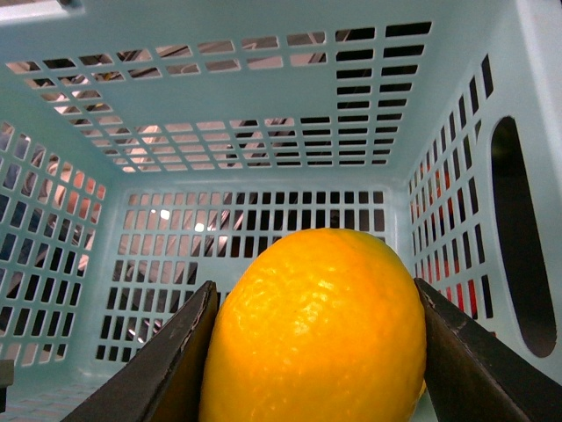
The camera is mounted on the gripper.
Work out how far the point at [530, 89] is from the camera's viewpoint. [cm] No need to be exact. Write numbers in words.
fifteen centimetres

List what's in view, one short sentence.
A shiny orange-yellow object, dark gripper fingers and a pale slotted plastic basket are in view.

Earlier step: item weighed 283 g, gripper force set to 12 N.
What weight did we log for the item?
283 g

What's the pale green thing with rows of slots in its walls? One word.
basket

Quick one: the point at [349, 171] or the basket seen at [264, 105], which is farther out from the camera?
the point at [349, 171]

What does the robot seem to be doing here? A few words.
moving an item over a basket

